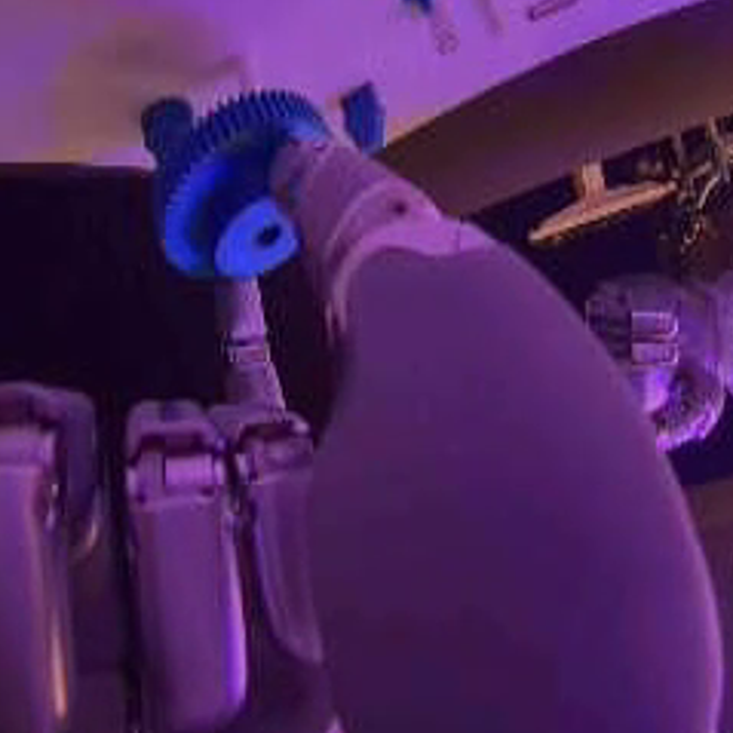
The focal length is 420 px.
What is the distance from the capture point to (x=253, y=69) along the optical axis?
0.14 meters

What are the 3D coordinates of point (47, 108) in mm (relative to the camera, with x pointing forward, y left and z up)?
(105, 109, 71)

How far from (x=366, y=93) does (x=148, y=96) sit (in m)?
0.10

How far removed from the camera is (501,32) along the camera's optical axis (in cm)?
15.8

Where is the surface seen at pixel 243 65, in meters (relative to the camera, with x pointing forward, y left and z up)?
(0.135, 0.046, 0.091)

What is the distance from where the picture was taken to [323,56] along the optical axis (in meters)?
0.15

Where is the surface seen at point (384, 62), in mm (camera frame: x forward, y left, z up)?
(167, -9, 110)

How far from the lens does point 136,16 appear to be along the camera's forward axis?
3.59 inches

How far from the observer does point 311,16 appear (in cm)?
12.4

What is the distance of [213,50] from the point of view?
120mm

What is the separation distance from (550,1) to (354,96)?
9.6 centimetres

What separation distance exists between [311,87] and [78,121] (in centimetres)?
9.9

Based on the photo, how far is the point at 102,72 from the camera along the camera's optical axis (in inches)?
4.11

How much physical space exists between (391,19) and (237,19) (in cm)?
6.1

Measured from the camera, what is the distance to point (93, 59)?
0.319 feet

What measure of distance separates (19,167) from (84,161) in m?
0.03

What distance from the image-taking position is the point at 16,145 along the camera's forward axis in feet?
0.36
